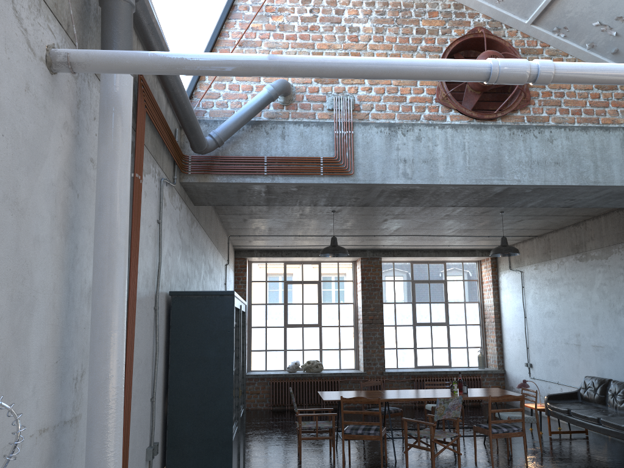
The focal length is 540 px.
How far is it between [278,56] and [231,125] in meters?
3.10

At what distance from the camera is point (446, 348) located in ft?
47.5

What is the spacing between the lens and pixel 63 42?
2.41 m

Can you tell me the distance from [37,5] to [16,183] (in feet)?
2.44

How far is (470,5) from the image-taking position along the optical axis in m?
6.07

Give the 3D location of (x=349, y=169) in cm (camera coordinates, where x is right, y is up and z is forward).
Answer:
(39, 66, 556)

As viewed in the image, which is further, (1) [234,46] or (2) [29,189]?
(1) [234,46]

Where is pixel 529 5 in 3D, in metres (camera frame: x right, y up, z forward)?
(2.30, 2.43, 5.73)

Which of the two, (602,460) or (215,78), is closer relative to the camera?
(215,78)

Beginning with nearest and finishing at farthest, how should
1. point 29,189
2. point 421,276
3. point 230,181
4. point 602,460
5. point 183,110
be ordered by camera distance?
point 29,189 < point 183,110 < point 230,181 < point 602,460 < point 421,276

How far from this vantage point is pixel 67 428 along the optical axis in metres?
2.47

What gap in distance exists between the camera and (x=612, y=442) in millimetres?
9071

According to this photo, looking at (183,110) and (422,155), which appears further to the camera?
(422,155)

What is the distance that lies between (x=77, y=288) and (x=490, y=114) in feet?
15.6

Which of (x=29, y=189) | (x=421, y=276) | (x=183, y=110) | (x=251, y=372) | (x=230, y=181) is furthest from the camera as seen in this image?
(x=421, y=276)

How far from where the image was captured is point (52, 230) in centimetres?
228

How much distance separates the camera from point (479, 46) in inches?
244

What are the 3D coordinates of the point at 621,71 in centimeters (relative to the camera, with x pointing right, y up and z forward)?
(139, 73, 242)

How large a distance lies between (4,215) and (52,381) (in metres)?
0.81

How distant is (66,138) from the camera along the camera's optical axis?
2.44 meters

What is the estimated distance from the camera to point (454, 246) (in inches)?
531

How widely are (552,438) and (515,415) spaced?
1528mm

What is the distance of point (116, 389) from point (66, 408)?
1.15ft
